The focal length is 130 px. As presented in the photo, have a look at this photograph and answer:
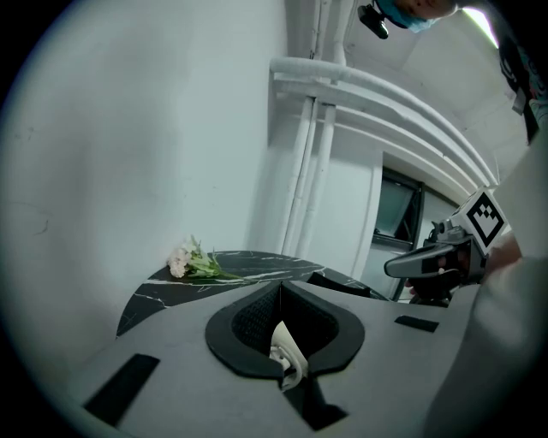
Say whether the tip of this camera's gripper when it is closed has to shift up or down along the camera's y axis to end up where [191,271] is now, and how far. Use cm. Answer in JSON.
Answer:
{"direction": "down", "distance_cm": 10.7}

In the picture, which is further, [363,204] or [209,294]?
[363,204]

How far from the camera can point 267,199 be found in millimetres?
1085

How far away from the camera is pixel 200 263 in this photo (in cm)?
35.4

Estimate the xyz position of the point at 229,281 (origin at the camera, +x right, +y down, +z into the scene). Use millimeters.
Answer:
(-145, 195, 366)

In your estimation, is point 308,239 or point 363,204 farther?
point 363,204

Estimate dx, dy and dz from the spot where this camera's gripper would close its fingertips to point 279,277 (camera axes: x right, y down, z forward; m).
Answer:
(0.007, 0.171, 0.355)

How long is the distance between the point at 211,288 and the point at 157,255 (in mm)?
186

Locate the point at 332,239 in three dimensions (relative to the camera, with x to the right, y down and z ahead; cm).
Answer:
(47.4, 17.3, 102.0)

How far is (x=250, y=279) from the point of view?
1.342 feet

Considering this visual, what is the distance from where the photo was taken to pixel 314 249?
40.10 inches

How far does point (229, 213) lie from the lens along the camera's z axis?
27.76 inches

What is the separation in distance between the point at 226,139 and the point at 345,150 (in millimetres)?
1013

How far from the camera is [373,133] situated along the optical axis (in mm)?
953

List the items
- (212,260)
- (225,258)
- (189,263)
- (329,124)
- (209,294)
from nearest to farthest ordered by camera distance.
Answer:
(209,294) → (189,263) → (212,260) → (225,258) → (329,124)

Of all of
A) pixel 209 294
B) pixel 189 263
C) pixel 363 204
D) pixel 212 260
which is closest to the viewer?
pixel 209 294

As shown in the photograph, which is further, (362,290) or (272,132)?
(272,132)

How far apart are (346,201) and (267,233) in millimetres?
723

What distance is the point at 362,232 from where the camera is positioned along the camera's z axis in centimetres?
101.1

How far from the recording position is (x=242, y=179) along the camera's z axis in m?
0.776

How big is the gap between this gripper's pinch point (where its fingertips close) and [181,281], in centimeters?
34.8

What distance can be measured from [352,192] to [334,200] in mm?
192

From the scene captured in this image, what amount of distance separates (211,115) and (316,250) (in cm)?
107.2

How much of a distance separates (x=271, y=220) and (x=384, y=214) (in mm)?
1456

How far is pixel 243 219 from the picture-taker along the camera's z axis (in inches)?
36.87

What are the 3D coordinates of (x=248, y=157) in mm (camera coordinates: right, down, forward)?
(-174, -392, 780)

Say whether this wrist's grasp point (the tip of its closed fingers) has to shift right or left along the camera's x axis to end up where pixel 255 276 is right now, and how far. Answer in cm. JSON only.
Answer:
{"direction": "left", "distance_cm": 7.9}
